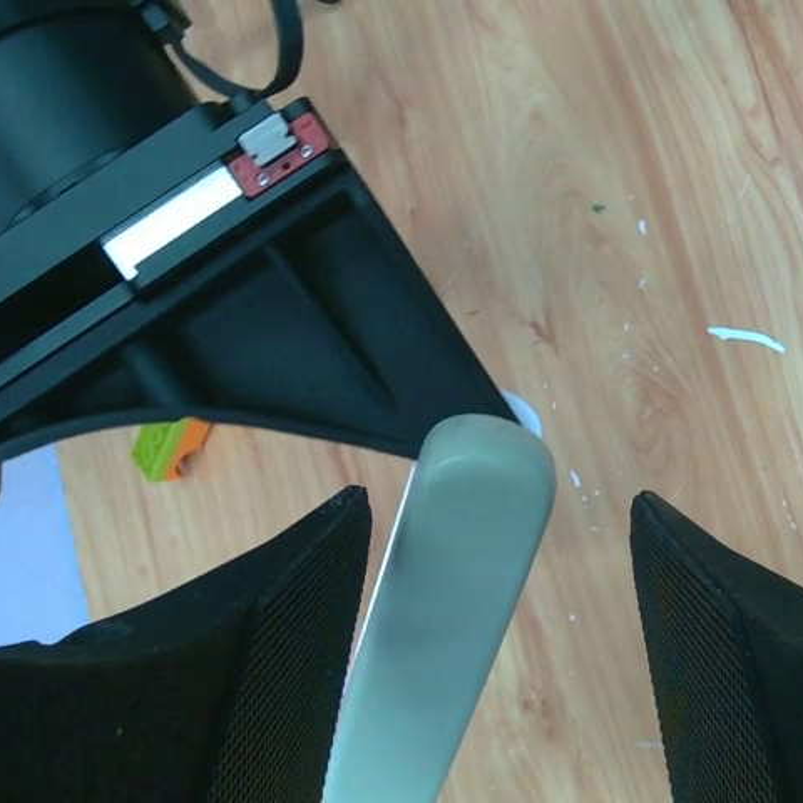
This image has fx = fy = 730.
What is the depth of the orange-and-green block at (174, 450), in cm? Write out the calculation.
Real span: about 4.5 cm
Opposite edges: (134, 450), (198, 450)
Span in pixels = 198 - 134 = 64 px
Distance = focal length * real span / span in pixels = 730 * 4.5 / 64 = 51.3 cm
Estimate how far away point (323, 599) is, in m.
0.110
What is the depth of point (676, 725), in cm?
10.7
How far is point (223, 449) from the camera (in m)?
0.513
